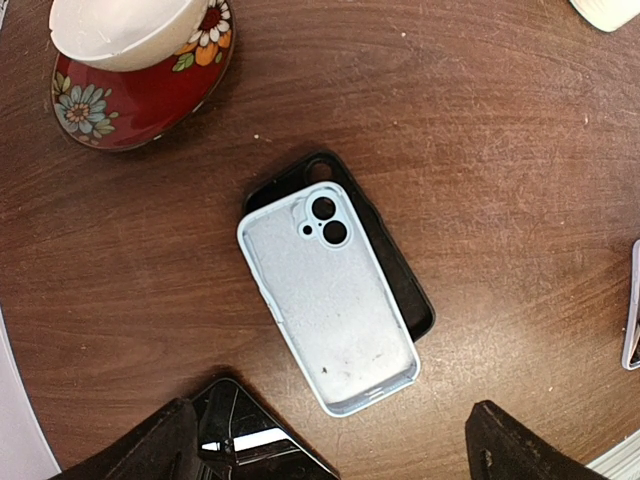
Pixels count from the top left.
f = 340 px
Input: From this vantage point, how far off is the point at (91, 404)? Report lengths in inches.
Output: Around 8.8 inches.
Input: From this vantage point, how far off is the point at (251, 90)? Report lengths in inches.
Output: Around 8.7 inches.
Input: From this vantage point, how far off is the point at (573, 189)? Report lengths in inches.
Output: Around 9.9 inches.
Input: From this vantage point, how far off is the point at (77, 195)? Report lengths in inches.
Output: Around 8.4 inches.
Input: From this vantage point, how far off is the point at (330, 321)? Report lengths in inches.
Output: Around 8.7 inches.
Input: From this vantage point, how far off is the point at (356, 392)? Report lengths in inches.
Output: Around 8.8 inches.
